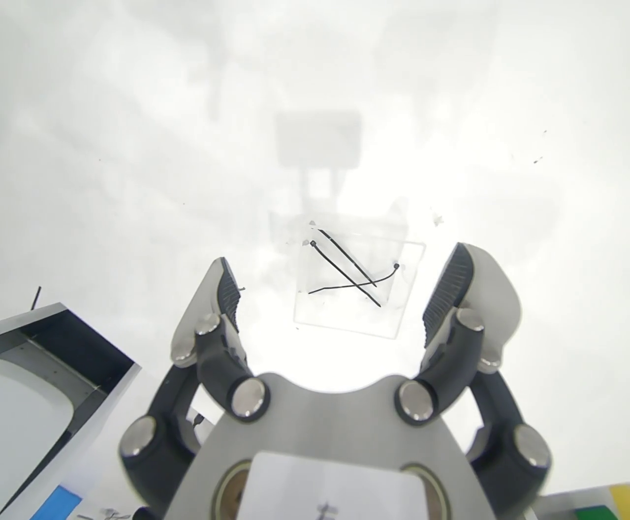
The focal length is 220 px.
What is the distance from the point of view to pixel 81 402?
418mm

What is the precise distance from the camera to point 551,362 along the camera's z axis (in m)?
0.233

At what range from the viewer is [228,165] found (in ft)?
0.611

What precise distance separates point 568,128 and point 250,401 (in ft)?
0.813

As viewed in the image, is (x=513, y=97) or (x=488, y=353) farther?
(x=513, y=97)

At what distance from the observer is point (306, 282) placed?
223 mm

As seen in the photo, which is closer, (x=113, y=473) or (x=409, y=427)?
(x=409, y=427)

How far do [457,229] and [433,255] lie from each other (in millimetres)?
31

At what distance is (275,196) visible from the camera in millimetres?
193

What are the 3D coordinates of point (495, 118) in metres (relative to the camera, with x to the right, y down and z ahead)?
(0.117, -0.090, 0.159)

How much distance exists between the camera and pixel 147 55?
16.1 cm

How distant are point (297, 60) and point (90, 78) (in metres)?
0.164

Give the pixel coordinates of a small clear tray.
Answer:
(345, 330)

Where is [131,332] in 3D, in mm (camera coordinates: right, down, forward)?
(-249, 109, 270)

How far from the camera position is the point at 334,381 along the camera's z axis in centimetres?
27.3

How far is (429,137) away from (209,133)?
0.175 m

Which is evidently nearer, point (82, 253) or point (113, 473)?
point (82, 253)

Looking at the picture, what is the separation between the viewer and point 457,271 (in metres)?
0.088
